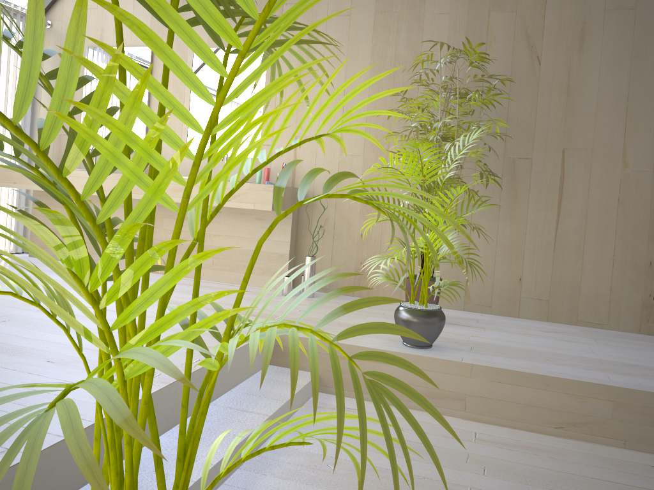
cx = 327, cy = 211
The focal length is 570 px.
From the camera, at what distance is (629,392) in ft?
7.97

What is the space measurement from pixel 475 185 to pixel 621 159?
932 millimetres

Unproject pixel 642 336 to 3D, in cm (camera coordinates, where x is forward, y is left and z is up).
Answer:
(356, -198, -79)

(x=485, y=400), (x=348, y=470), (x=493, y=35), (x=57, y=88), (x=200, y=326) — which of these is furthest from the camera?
(x=493, y=35)

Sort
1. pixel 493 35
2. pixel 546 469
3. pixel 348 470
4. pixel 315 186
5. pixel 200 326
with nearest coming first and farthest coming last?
pixel 200 326 → pixel 348 470 → pixel 546 469 → pixel 493 35 → pixel 315 186

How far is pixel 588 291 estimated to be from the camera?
3720 mm

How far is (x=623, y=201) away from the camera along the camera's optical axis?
3.66 meters

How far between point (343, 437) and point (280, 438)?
5.49ft

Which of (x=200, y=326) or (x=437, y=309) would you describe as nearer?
(x=200, y=326)

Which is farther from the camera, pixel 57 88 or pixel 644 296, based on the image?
pixel 644 296

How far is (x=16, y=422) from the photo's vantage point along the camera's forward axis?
1.60 ft

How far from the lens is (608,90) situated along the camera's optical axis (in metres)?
3.68

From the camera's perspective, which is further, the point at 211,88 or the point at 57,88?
the point at 211,88

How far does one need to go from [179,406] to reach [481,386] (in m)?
1.36

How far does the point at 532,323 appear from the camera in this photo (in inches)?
146

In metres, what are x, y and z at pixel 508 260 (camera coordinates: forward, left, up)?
(3.87, -1.24, -0.34)

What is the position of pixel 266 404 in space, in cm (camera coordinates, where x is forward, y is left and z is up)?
(238, 26, -81)

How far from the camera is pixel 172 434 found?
79.6 inches

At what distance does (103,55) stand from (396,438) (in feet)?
13.2

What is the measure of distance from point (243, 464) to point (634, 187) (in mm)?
2982

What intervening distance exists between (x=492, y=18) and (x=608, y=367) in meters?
2.40

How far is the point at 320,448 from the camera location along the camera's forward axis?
221 centimetres

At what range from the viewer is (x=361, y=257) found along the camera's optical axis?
4173 mm
